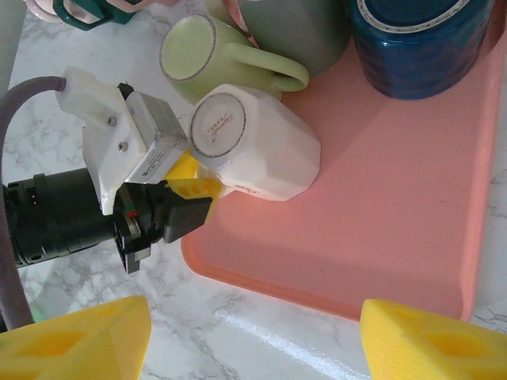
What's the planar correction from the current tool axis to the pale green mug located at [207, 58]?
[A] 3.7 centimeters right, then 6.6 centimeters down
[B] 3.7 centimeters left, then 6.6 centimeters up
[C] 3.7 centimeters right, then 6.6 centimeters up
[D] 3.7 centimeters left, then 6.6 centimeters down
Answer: B
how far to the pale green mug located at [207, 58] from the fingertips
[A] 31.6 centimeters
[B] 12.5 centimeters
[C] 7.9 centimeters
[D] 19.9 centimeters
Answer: D
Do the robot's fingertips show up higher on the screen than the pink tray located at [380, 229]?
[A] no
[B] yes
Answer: A
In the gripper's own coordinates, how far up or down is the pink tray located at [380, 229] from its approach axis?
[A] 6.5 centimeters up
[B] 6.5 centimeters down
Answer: B
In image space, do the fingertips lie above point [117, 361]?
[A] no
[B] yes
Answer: B
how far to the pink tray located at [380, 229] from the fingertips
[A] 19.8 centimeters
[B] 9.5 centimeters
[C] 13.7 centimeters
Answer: A
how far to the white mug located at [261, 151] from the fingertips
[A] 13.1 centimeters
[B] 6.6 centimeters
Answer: A
